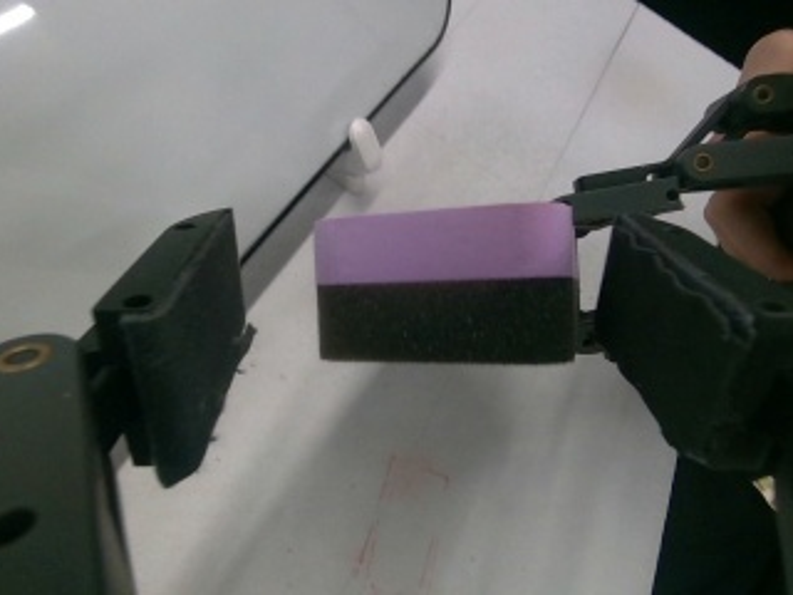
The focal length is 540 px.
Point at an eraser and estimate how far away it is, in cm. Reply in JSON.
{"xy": [447, 286], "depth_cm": 12.6}
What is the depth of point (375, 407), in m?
0.204
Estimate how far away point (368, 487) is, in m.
0.190
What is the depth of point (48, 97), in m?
0.122
